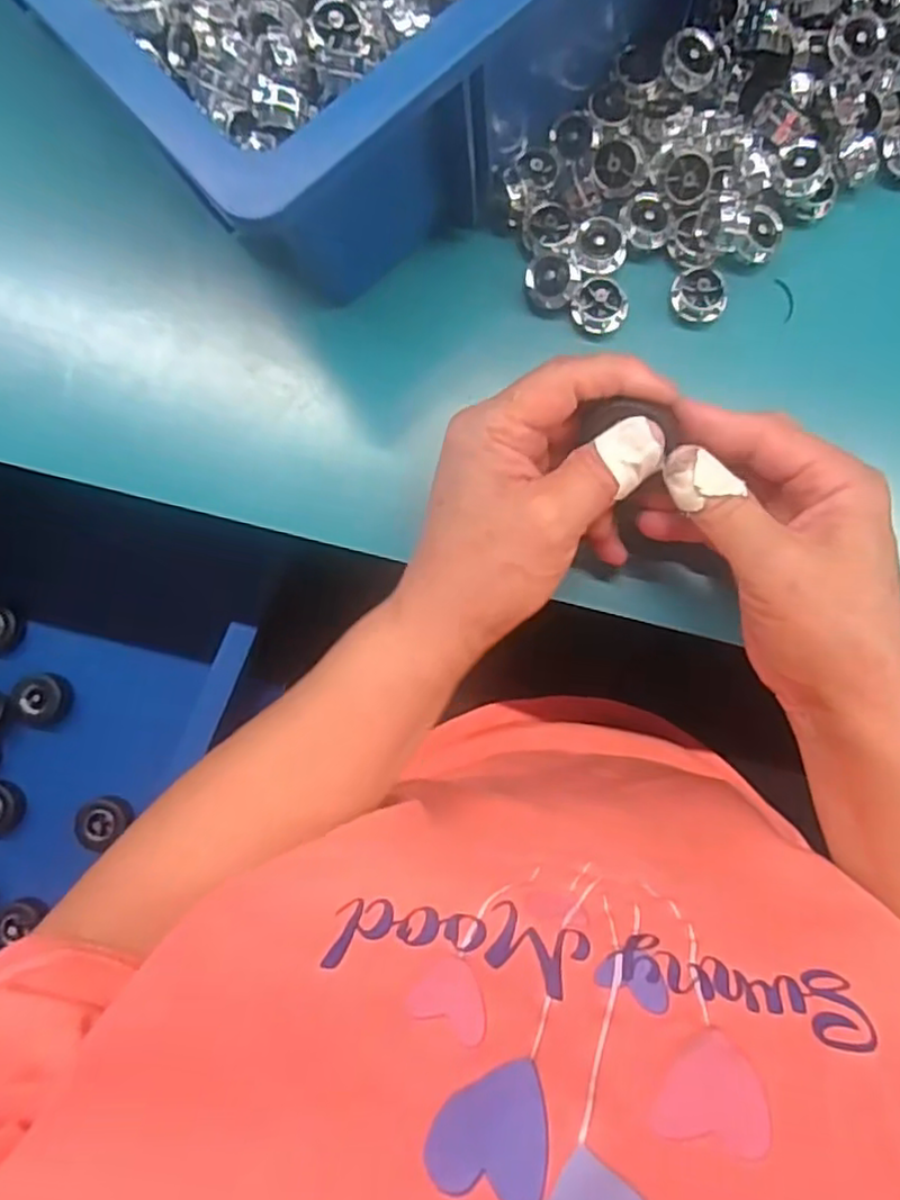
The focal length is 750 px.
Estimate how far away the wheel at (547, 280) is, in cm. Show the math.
Opposite edges: (550, 252), (550, 313)
Real size: about 2.8 cm
Size in pixels = 313 - 252 = 61 px
Distance = focal length * real size / size in pixels = 750 * 2.8 / 61 = 34.4 cm
